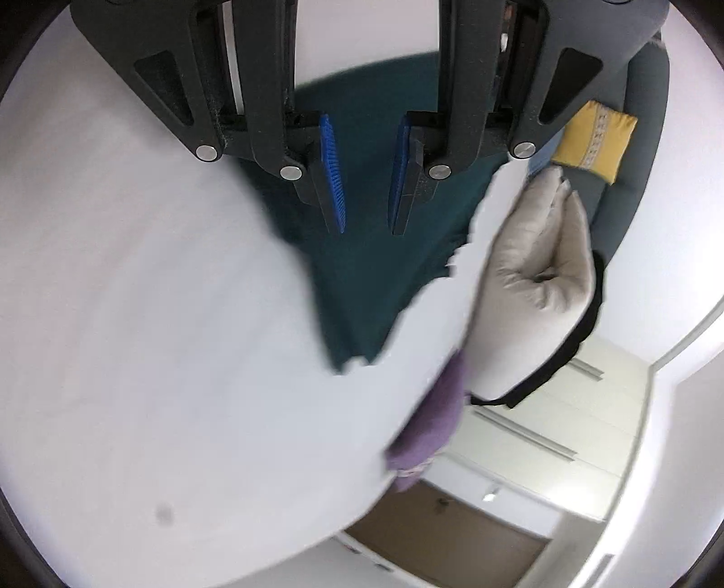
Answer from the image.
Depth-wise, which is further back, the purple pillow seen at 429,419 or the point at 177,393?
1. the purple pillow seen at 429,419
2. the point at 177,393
1
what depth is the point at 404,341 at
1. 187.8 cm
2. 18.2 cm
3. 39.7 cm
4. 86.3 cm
3
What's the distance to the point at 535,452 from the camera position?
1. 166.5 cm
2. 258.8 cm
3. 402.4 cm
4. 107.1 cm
1
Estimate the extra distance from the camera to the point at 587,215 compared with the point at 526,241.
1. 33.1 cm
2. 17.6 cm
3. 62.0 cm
3
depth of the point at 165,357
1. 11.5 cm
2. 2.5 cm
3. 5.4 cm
1
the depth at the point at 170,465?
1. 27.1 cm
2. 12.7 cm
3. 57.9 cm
2
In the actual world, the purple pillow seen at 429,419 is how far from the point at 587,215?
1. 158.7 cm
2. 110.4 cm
1
